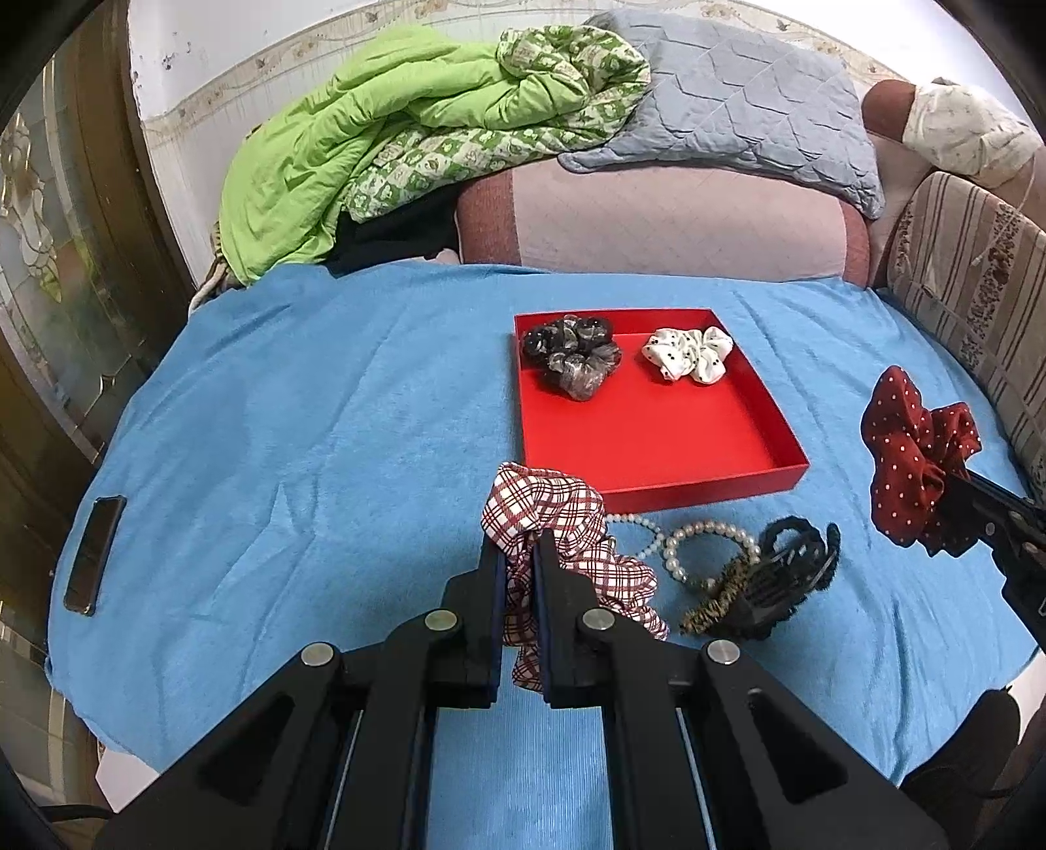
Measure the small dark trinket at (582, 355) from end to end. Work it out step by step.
Real size ≈ 7.4 cm
Opposite edges: (550, 323), (605, 378)
Size in pixels = √((605 − 550)² + (378 − 323)²) = 78 px
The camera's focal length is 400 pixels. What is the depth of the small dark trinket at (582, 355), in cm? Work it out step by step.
Distance from the camera = focal length × real size ÷ size in pixels = 400 × 7.4 ÷ 78 = 37.9 cm
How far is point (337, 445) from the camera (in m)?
0.354
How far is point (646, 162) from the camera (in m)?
0.514
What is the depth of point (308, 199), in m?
0.521
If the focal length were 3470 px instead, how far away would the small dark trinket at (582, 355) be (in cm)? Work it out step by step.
Distance from the camera = focal length × real size ÷ size in pixels = 3470 × 7.4 ÷ 78 = 329.2 cm
